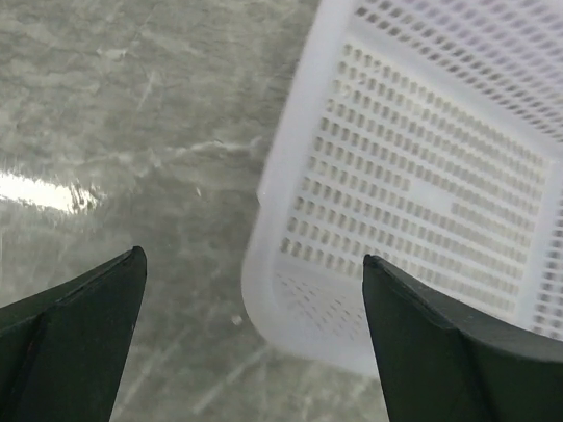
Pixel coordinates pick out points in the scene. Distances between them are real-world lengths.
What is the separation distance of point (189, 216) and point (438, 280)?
0.728 ft

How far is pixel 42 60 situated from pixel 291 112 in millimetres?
163

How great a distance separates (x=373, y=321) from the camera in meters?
0.14

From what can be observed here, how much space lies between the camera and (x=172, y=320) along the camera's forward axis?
26.6 centimetres

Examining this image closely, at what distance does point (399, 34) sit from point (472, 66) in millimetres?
69

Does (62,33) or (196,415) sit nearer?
(62,33)

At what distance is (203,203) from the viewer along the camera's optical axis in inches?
10.84

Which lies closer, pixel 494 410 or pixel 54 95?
pixel 494 410

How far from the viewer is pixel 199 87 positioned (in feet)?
0.90

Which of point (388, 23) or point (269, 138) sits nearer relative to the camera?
point (269, 138)

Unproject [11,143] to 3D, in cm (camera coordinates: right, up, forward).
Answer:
(-15.7, 3.9, 23.1)

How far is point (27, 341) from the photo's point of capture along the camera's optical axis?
7.7cm

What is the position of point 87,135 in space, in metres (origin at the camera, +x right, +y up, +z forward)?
(-0.120, 0.047, 0.247)

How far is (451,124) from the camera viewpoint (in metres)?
0.36

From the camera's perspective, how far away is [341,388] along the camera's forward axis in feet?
1.04

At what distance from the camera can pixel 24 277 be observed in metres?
0.23

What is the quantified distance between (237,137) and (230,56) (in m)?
0.06

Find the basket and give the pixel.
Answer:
(428, 170)
